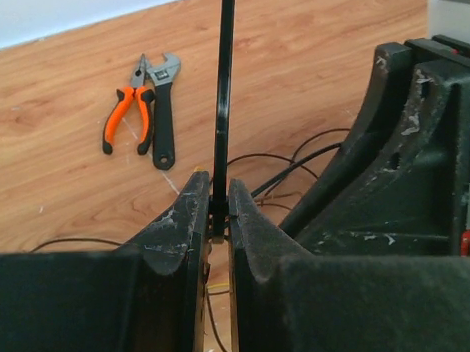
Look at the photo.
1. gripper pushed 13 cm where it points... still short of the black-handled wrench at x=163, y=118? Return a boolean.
true
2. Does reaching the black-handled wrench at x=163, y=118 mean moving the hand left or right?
My answer: left.
